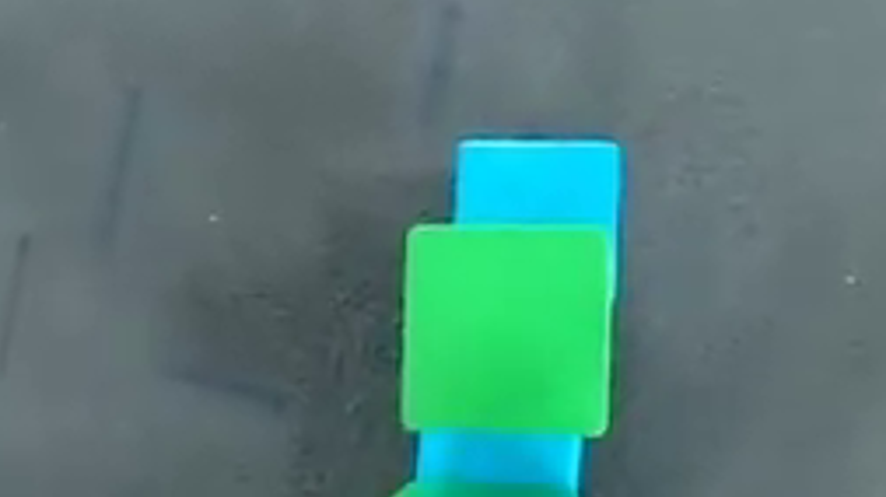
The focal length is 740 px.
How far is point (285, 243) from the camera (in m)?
0.176
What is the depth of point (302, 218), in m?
0.176
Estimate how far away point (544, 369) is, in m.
0.108
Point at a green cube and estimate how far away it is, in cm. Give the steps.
Pixel: (502, 295)
Opposite edges: (408, 325), (611, 333)
Apparent size = √((611 − 408)² + (333 − 325)²) = 203 px
Real size ≈ 3.0 cm
Distance = focal length × real size ÷ apparent size = 740 × 3.0 ÷ 203 = 10.9 cm
